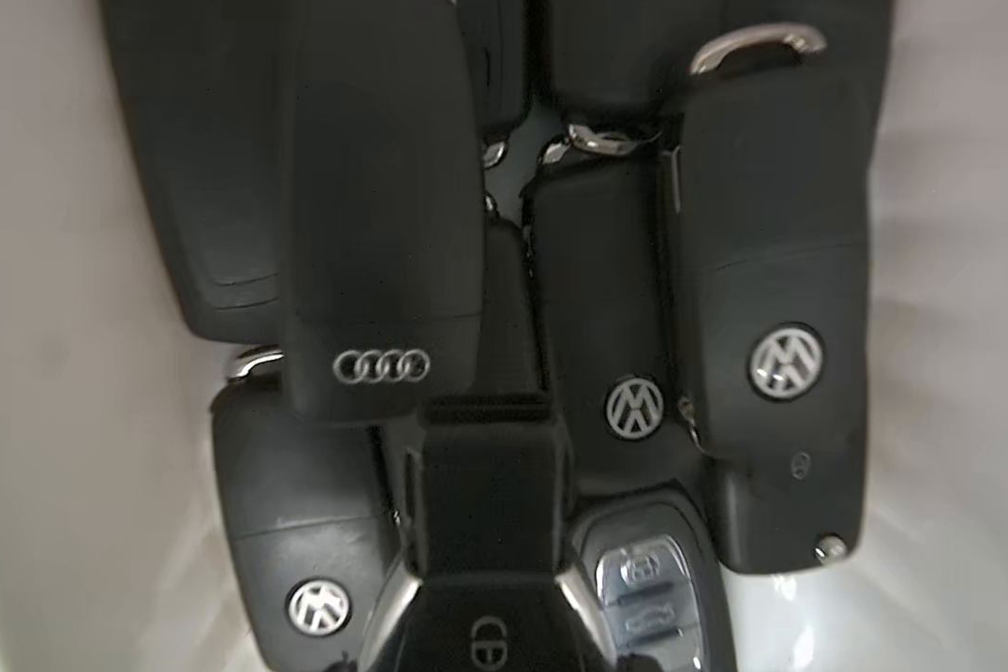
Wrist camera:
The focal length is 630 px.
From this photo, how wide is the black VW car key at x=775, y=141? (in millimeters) 33 mm
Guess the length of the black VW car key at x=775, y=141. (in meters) 0.103 m
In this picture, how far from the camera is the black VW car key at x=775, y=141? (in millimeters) 101 mm
